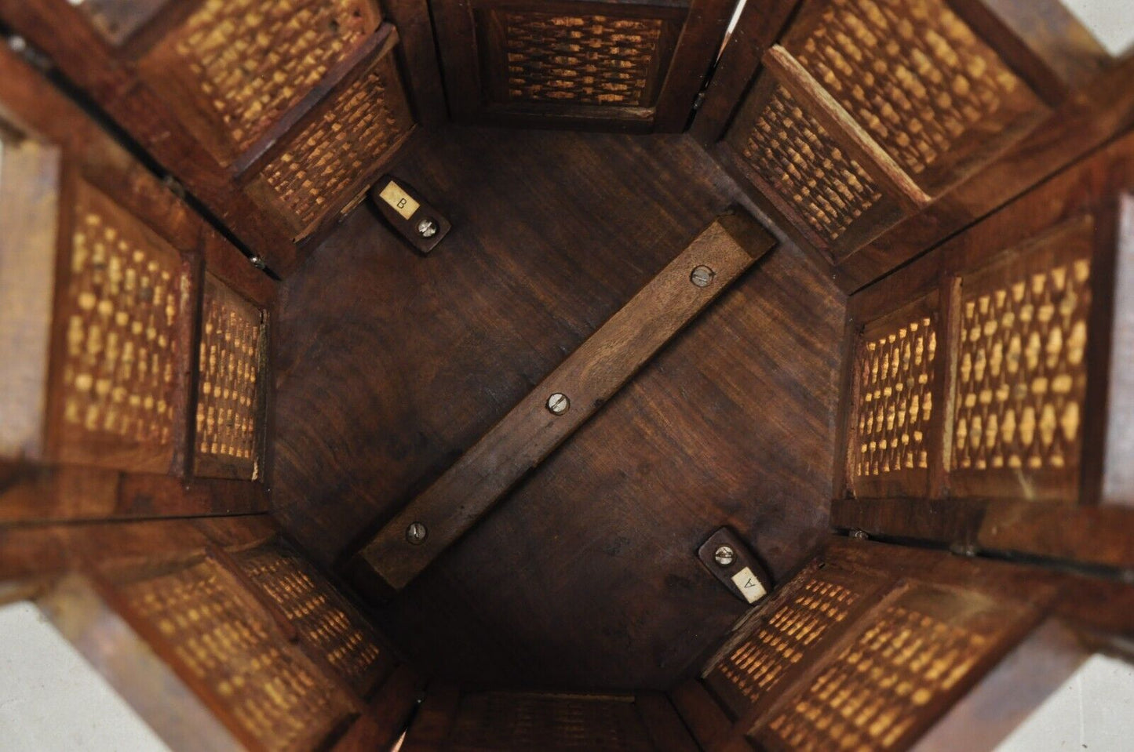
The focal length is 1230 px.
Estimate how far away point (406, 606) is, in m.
0.609
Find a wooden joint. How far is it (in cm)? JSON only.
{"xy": [570, 400], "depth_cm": 58.8}
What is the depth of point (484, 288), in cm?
61.7
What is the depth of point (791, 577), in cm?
60.0
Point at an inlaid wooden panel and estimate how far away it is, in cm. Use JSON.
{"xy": [119, 340], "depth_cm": 44.5}
